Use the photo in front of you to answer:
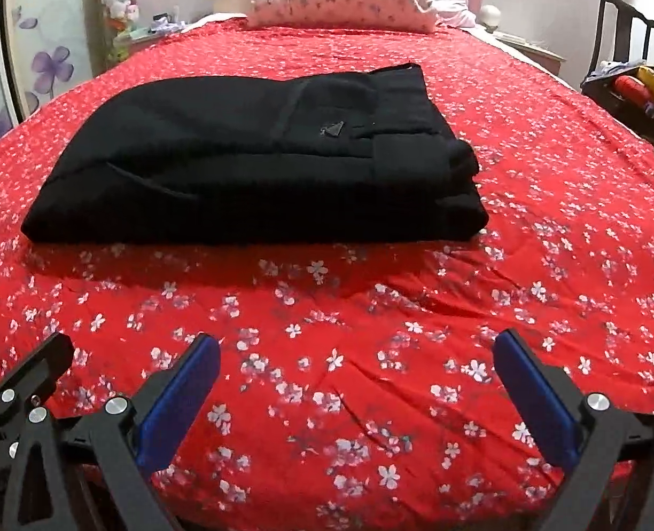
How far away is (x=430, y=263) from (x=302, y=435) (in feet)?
0.423

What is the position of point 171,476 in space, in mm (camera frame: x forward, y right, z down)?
(113, -71, 95)

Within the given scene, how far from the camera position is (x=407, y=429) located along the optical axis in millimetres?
133

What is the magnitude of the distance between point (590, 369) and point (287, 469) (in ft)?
0.559

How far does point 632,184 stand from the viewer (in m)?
0.285

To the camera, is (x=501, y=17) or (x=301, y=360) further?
(x=501, y=17)

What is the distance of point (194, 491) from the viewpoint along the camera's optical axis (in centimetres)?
11.0

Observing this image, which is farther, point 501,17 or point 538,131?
point 501,17

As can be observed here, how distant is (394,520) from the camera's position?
4.08 inches

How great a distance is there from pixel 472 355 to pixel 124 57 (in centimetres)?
224.9

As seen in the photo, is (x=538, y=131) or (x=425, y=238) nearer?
(x=425, y=238)

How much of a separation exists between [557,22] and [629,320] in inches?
86.77

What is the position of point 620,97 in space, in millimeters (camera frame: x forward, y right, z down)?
(884, 1302, -731)

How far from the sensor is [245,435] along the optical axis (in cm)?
13.1

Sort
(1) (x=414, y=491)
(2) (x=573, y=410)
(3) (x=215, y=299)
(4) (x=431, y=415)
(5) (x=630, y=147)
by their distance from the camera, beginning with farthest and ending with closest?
(5) (x=630, y=147) > (3) (x=215, y=299) > (4) (x=431, y=415) > (1) (x=414, y=491) > (2) (x=573, y=410)

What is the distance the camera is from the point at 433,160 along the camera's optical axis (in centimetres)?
20.0

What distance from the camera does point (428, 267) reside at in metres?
0.200

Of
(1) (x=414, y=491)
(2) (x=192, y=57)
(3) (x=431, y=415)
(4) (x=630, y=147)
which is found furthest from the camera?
(2) (x=192, y=57)

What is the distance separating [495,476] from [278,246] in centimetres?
18.2

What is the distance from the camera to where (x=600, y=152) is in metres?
0.350

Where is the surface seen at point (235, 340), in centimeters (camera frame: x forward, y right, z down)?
(16.5, -4.8, 4.0)

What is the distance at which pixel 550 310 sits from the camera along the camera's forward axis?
0.556 ft

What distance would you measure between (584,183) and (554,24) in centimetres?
200.2
